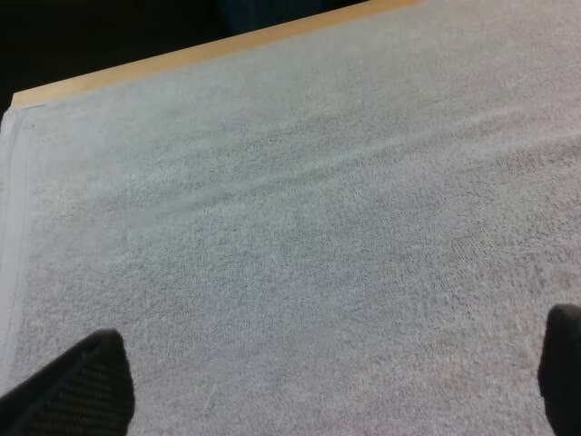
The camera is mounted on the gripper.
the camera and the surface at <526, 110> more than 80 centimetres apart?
no

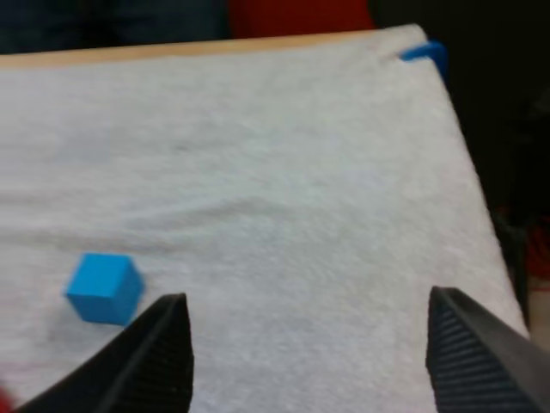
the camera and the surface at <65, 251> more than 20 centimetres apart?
yes

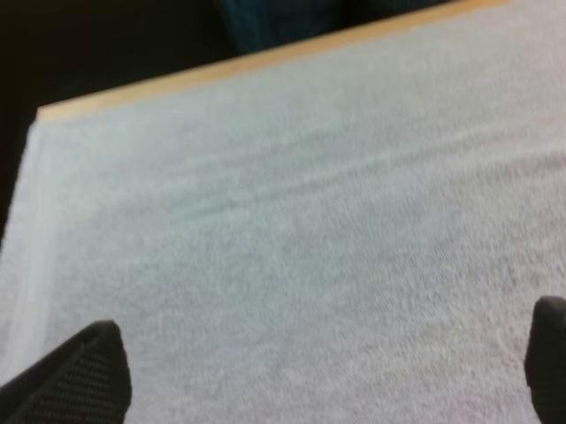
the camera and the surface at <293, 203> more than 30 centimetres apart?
yes

